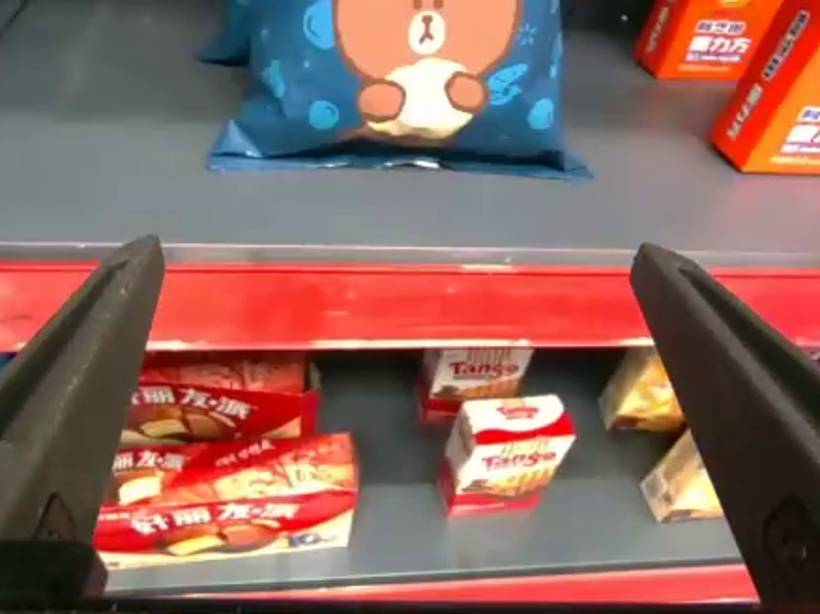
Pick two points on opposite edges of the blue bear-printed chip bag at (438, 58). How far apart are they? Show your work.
Actual span ≈ 15.4 cm
Endpoints: (249, 58), (560, 58)
Span in pixels = 560 - 249 = 311 px
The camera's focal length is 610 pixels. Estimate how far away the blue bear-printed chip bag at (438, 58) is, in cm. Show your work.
Distance from the camera = focal length * actual span / span in pixels = 610 * 15.4 / 311 = 30.2 cm
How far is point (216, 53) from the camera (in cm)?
40.4
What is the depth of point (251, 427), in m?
0.614
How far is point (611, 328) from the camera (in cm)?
31.5
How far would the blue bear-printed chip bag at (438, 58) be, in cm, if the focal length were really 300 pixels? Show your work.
Distance from the camera = focal length * actual span / span in pixels = 300 * 15.4 / 311 = 14.9 cm
